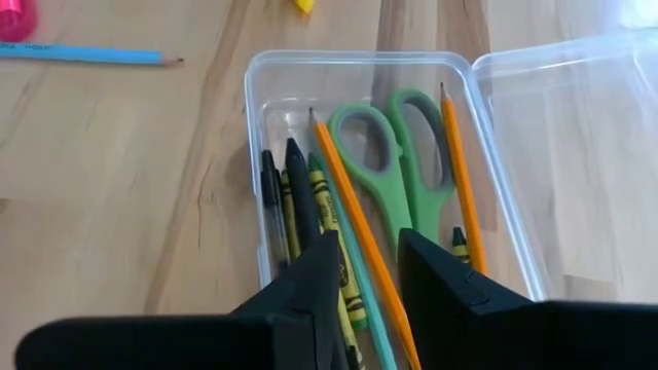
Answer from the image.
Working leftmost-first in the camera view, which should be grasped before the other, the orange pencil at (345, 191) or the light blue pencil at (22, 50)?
The light blue pencil

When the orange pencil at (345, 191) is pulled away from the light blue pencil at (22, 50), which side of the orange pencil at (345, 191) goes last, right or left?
Left

